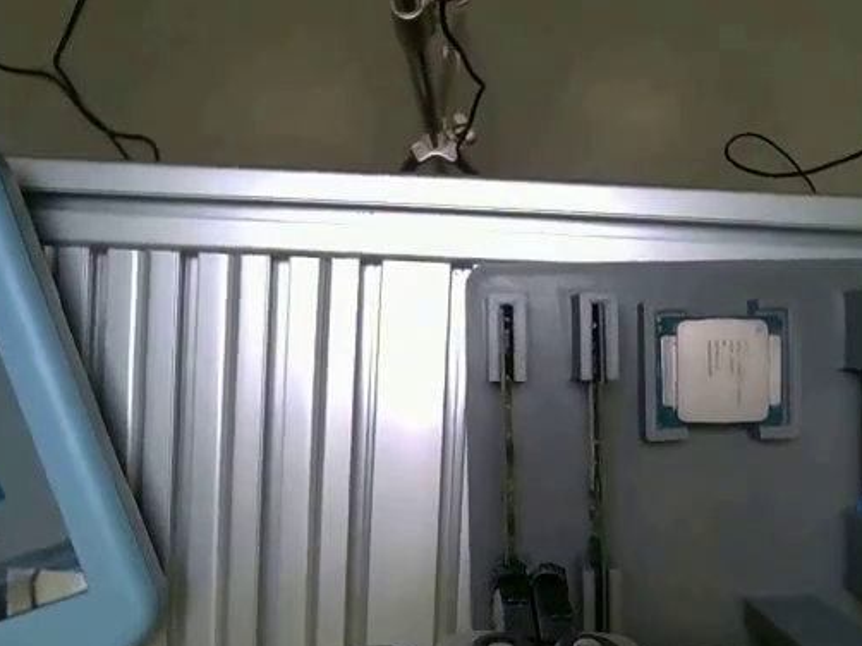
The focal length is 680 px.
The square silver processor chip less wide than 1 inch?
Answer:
No.
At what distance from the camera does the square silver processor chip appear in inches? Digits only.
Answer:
10.7
